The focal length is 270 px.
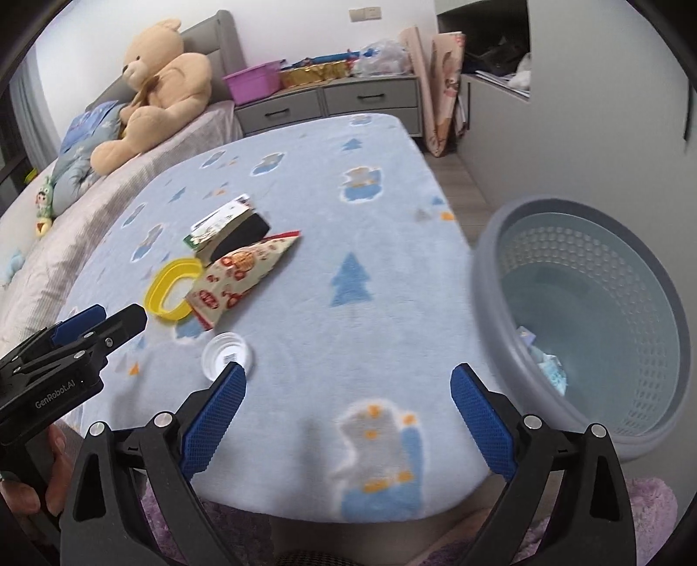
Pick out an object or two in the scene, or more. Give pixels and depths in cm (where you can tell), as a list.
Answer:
- book [218, 227]: 26.0 cm
- purple rug [645, 501]
- grey mesh basket [584, 305]
- yellow-rimmed lid [172, 290]: 25.0 cm
- black case [244, 235]: 22.8 cm
- printed snack wrapper [242, 272]: 20.7 cm

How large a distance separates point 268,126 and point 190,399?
1.439 m

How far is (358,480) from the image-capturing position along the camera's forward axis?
12.5 centimetres

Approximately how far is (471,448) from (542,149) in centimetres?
74.0

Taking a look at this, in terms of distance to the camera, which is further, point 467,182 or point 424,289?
point 467,182

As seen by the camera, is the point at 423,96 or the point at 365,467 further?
the point at 423,96

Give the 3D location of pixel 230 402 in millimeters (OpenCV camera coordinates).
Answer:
(-47, 44, 92)

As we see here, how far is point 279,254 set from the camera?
234mm

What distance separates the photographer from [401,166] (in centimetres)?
32.8

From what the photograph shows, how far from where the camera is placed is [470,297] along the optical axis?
188 millimetres

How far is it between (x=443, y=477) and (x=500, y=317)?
0.333 feet

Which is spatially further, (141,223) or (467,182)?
(467,182)

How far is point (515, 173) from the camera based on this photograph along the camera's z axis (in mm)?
681

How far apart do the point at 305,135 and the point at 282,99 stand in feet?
2.883

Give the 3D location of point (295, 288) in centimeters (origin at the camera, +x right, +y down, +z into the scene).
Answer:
(-4.5, -0.2, 22.1)

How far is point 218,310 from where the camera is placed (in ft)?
0.642

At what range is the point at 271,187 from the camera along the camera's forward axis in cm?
34.8

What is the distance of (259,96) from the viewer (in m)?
1.028
